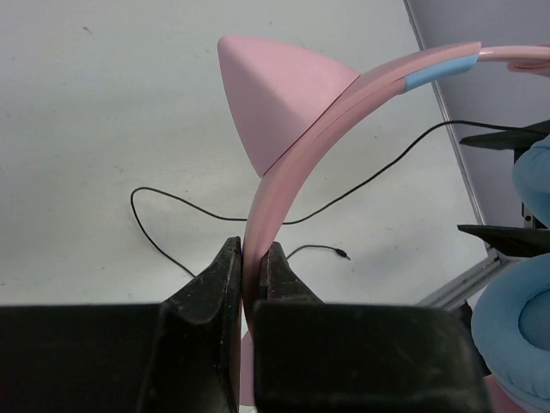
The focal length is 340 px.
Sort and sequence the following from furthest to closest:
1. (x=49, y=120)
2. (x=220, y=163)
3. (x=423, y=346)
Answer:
(x=220, y=163)
(x=49, y=120)
(x=423, y=346)

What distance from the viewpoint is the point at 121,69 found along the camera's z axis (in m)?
0.42

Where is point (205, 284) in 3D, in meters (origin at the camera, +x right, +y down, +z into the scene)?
(-0.017, 0.021, 0.093)

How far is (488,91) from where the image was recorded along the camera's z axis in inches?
25.74

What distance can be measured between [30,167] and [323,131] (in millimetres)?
387

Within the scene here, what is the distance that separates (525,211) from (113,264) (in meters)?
0.45

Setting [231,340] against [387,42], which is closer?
[231,340]

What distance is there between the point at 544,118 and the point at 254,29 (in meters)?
0.53

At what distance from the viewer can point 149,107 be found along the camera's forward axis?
0.43m

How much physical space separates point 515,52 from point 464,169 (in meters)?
0.68

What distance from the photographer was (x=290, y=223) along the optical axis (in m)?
0.50

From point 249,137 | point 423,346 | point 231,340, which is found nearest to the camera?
point 423,346

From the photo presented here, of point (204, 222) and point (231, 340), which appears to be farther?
point (204, 222)

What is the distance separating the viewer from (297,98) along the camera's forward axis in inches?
4.21

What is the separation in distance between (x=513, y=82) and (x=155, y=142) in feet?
2.11

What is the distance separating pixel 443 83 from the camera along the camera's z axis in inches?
28.26

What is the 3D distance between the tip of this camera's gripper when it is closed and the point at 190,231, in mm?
304

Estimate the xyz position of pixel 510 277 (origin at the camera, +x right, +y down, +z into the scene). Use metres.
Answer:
(0.123, 0.034, 0.169)

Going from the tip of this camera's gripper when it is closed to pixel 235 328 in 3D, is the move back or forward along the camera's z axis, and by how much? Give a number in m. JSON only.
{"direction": "back", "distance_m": 0.057}

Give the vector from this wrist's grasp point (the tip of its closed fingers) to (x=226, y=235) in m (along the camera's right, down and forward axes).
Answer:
(-0.051, 0.018, 0.308)

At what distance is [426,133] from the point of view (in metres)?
0.65

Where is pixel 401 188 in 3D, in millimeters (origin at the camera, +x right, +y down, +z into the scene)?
(240, -39, 605)

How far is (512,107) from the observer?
2.065ft

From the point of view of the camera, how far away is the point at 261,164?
0.399ft

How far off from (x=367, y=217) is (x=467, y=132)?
34.1 cm

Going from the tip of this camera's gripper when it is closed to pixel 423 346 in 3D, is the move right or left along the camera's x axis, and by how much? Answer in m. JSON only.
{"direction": "right", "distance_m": 0.020}

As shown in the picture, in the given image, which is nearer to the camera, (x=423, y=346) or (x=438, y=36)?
(x=423, y=346)
